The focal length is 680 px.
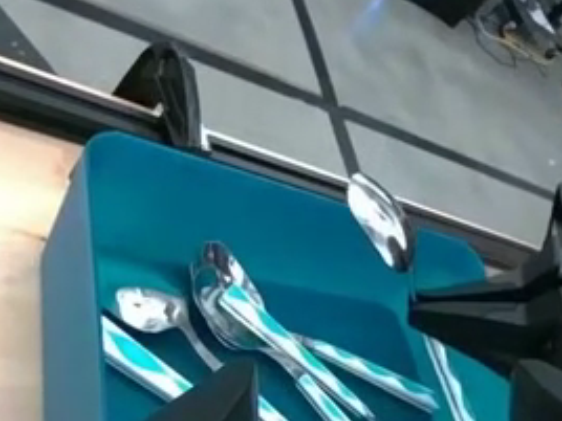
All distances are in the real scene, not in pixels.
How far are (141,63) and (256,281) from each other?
151 mm

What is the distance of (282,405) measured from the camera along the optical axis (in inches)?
13.18

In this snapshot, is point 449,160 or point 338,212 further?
point 449,160

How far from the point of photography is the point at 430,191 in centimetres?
249.2

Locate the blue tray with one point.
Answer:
(97, 233)

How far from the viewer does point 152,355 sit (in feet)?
0.988

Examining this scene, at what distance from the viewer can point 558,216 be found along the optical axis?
0.373m

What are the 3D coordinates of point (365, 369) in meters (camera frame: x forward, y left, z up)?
(0.377, -0.049, -0.091)

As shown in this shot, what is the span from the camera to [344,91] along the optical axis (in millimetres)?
2538

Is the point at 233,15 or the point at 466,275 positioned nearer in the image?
the point at 466,275

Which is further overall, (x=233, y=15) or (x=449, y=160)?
(x=449, y=160)

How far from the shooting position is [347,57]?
2721 millimetres

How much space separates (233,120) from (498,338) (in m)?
1.734

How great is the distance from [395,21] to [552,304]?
3.147 m

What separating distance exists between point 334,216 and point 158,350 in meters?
0.128

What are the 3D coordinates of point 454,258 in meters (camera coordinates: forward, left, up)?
(0.411, -0.107, -0.030)

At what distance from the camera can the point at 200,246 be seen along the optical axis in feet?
1.161

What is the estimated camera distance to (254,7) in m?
2.494
